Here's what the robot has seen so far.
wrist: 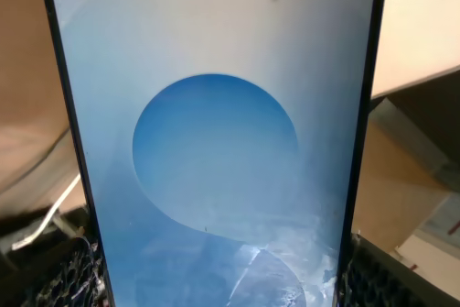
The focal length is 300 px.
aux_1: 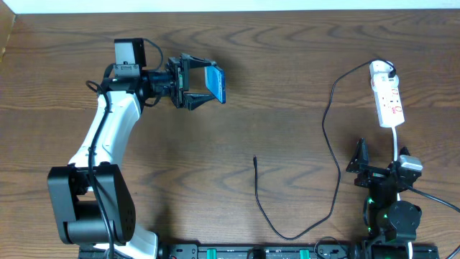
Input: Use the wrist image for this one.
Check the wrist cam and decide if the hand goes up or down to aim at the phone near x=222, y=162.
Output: up
